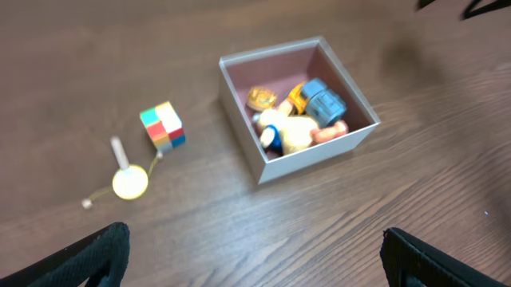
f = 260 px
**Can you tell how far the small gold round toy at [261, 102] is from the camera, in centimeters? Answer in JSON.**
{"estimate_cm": 44.6}

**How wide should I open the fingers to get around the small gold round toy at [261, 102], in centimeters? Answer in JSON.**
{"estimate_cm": 4.9}

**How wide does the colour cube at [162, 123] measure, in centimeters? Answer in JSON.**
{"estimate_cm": 5.1}

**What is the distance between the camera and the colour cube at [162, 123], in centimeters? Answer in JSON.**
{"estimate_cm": 39.4}

